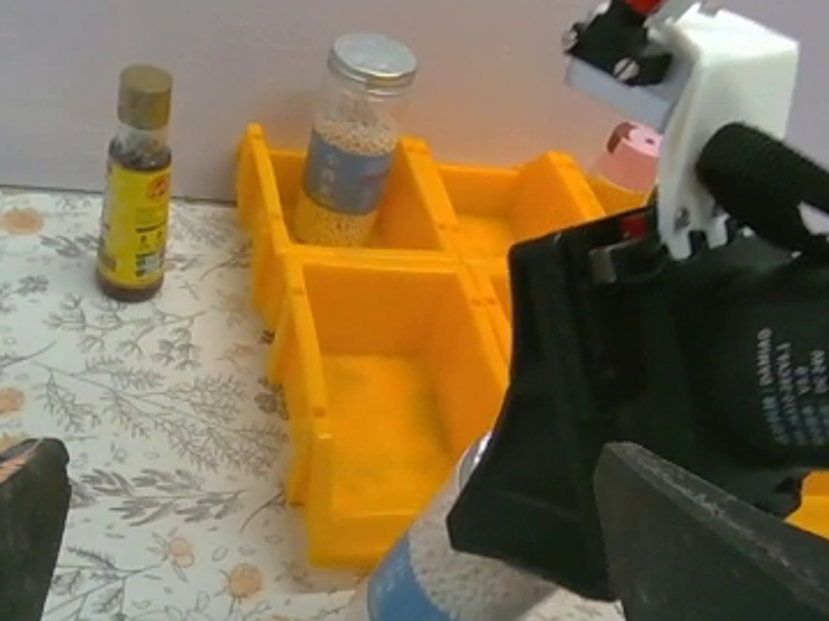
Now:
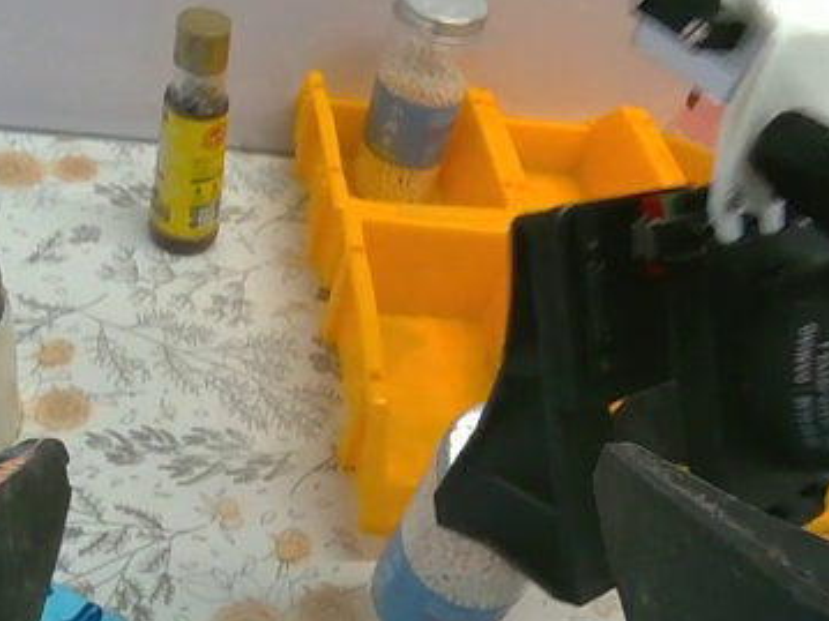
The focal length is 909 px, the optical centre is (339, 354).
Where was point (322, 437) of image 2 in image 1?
[270, 475]
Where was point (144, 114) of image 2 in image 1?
[88, 167]
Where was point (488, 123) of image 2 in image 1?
[421, 170]
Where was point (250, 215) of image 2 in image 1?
[194, 263]
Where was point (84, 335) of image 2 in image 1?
[33, 383]
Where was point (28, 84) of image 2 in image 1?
out of view
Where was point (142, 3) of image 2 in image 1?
[84, 61]
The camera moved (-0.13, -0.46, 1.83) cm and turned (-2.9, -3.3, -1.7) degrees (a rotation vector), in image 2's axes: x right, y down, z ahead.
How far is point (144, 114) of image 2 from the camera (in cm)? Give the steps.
Match in image 1: (88, 167)
Lens distortion: small
Without the rotation = (88, 167) rotated by (2.9, 3.3, 1.7) degrees = (147, 115)
Disparity in x = 147 - 144 = 3 px, too small to triangulate
Depth by eye: about 65.7 cm
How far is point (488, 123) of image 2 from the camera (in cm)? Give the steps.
Match in image 1: (421, 170)
Lens distortion: small
Without the rotation = (421, 170) rotated by (2.9, 3.3, 1.7) degrees = (482, 123)
Disparity in x = 482 - 488 = -6 px, too small to triangulate
Depth by eye: about 60.4 cm
